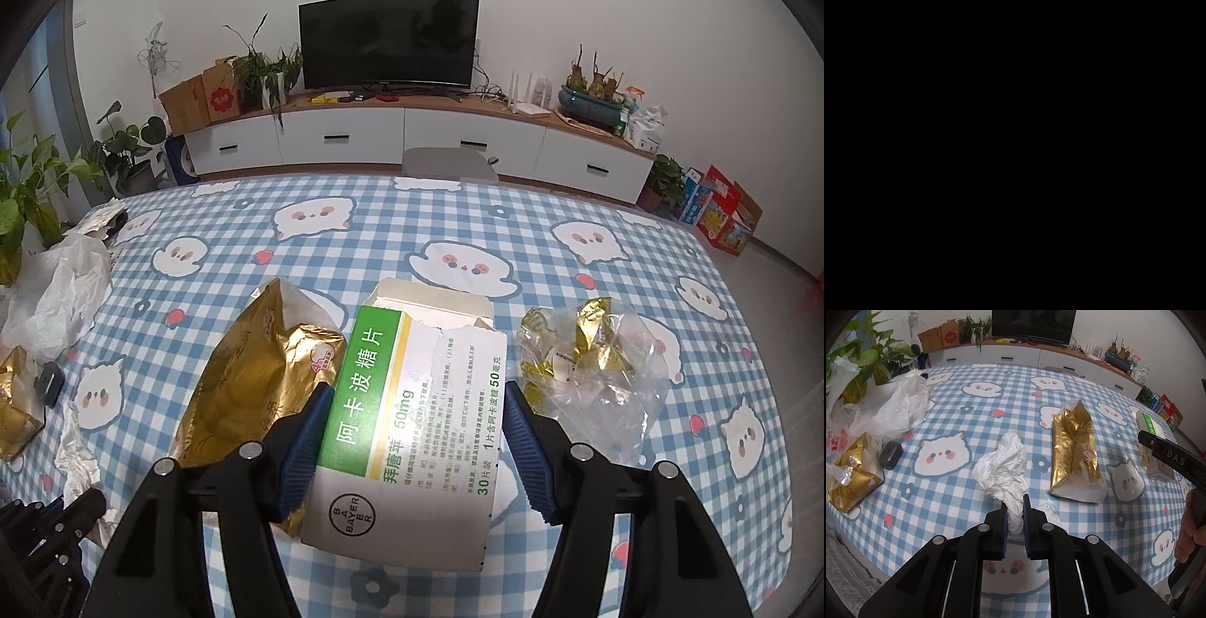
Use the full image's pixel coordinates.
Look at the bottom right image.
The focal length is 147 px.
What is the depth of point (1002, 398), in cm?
29.6
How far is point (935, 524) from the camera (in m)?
0.164
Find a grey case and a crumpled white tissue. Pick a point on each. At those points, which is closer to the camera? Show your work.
Grey case: at (891, 454), depth ≈ 18.9 cm
Crumpled white tissue: at (1003, 466), depth ≈ 11.7 cm
Comparison: 11.7 < 18.9
Closer: crumpled white tissue
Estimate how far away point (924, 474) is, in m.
0.199
